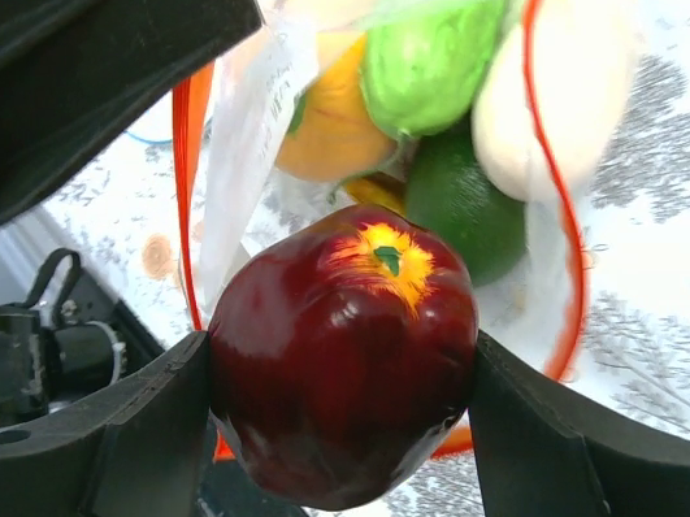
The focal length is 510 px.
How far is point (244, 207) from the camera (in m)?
0.18
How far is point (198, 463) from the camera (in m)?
0.13
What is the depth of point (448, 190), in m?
0.23
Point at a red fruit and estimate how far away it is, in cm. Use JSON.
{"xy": [342, 331], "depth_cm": 10.5}
